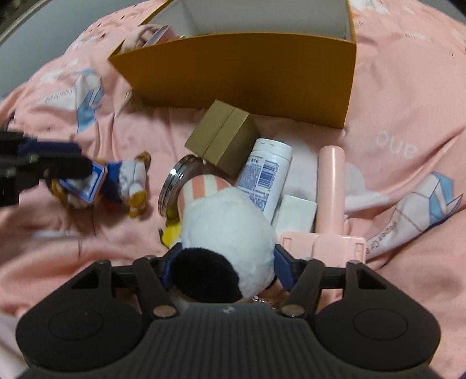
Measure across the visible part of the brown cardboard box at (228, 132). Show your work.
Actual size ≈ 5.9 cm
Opposite edges: (209, 162), (243, 110)
Size in pixels = √((243 − 209)² + (162 − 110)²) = 62 px
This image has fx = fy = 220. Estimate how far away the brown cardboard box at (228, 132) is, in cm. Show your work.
Distance from the camera = focal length × actual size / size in pixels = 220 × 5.9 / 62 = 20.9 cm
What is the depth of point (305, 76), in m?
0.168
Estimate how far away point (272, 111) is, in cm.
23.8
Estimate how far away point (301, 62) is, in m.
0.154
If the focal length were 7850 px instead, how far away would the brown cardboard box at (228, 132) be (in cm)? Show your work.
Distance from the camera = focal length × actual size / size in pixels = 7850 × 5.9 / 62 = 747.0 cm
